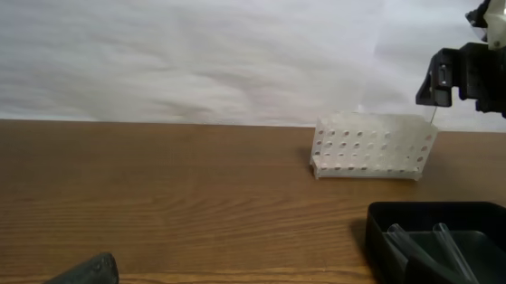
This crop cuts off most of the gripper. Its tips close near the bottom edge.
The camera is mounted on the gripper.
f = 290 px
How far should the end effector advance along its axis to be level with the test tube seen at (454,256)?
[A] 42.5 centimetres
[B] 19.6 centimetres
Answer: [B] 19.6 centimetres
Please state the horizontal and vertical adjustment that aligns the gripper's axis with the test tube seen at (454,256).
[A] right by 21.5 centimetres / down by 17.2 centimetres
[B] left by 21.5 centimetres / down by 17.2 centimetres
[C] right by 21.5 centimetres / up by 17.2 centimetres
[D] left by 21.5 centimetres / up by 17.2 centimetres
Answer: [A] right by 21.5 centimetres / down by 17.2 centimetres
